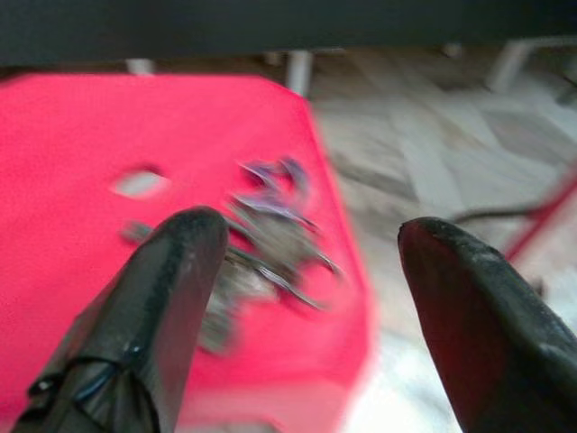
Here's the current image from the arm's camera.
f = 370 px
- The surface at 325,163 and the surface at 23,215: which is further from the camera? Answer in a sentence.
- My answer is the surface at 325,163.
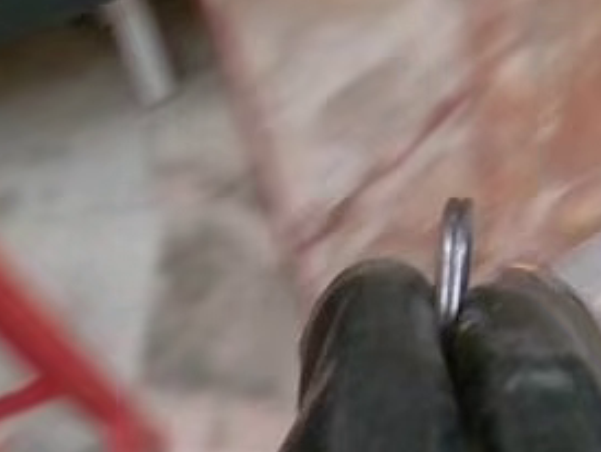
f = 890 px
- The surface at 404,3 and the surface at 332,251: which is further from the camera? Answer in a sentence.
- My answer is the surface at 332,251.
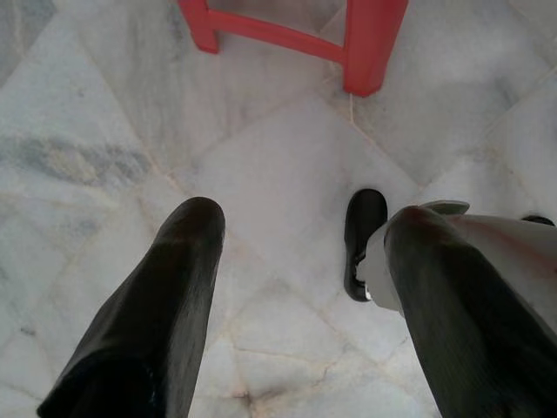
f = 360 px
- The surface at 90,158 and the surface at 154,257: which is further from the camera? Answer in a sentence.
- My answer is the surface at 90,158.
